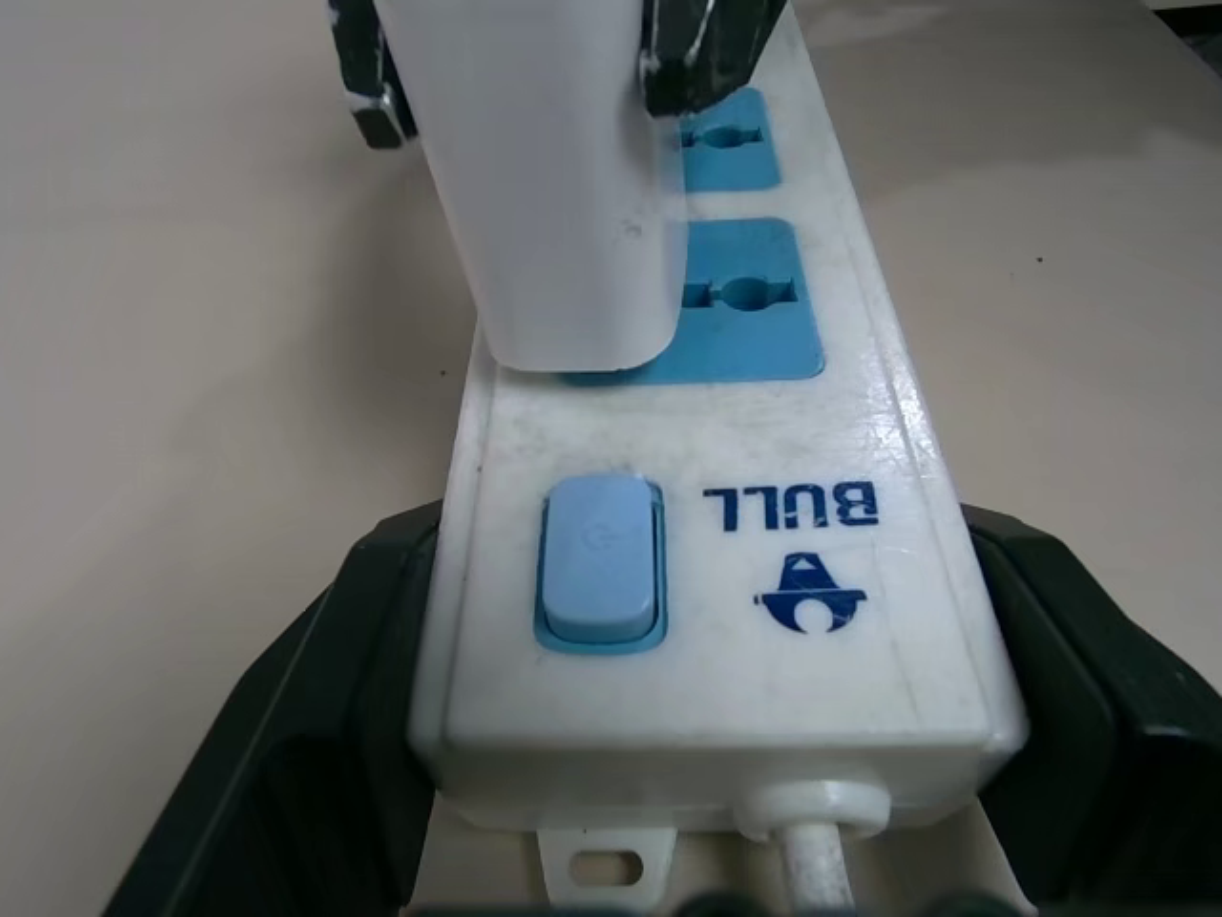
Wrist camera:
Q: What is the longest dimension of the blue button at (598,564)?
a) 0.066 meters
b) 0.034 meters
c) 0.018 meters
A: c) 0.018 meters
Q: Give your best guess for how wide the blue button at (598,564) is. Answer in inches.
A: 0.5 inches
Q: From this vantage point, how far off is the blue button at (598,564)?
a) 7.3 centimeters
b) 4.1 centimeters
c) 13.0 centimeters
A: a) 7.3 centimeters
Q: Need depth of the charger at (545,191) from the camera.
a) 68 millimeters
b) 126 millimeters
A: a) 68 millimeters
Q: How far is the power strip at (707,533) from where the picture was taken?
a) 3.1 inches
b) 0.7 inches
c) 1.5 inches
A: a) 3.1 inches
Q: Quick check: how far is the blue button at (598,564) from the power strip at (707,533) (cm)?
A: 1.3 centimeters
